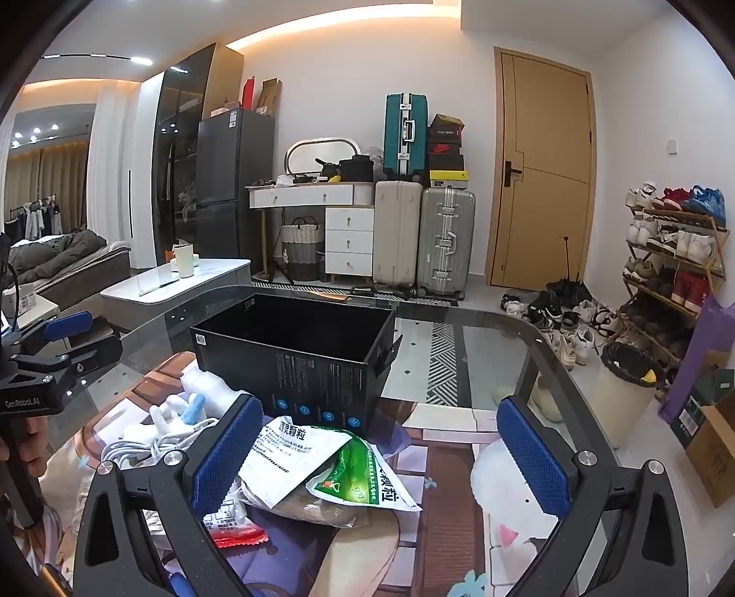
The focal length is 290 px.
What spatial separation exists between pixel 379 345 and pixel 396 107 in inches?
74.49

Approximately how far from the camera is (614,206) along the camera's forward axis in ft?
4.770

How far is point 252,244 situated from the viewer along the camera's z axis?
2.199 meters

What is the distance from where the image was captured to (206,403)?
0.671ft

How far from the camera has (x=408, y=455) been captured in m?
0.199

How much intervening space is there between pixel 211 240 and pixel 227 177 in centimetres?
55.8

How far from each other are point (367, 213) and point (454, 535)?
1.848 meters

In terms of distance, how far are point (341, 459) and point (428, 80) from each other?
2.544m

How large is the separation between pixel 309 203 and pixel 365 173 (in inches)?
17.00

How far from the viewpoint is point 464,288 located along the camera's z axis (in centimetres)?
182.8

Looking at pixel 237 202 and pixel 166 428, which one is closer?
pixel 166 428

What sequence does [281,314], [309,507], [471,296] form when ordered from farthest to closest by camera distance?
[471,296] → [281,314] → [309,507]

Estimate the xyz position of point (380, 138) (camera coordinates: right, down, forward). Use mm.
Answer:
(94, -1301, 2045)

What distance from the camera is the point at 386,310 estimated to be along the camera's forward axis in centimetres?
29.8

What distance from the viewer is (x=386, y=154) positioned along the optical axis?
171.2 centimetres

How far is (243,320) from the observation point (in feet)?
1.023

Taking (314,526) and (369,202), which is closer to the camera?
(314,526)

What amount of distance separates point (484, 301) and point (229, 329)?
1.818 meters

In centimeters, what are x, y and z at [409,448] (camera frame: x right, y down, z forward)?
(3.3, 12.0, 20.5)

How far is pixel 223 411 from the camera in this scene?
197 mm

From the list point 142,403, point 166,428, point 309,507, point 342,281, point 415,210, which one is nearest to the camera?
point 309,507

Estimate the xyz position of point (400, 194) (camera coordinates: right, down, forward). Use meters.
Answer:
(0.201, -0.662, 1.725)

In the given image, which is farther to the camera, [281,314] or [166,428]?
[281,314]
